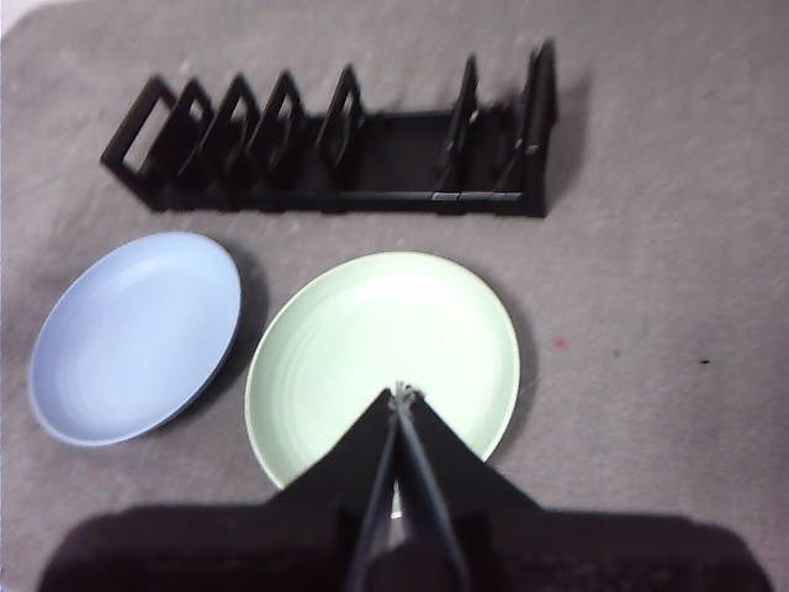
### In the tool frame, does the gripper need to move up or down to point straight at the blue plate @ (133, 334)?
down

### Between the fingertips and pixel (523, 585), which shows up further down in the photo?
pixel (523, 585)

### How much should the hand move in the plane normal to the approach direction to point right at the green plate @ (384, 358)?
left by 1.5 centimetres, down by 12.8 centimetres

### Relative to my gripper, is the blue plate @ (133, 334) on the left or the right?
left

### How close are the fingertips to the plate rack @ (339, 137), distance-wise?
44.2 centimetres

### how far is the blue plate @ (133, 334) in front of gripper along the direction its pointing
33.9 centimetres

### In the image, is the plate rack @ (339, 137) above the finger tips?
yes

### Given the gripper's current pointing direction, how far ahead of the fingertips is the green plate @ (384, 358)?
26.4 centimetres

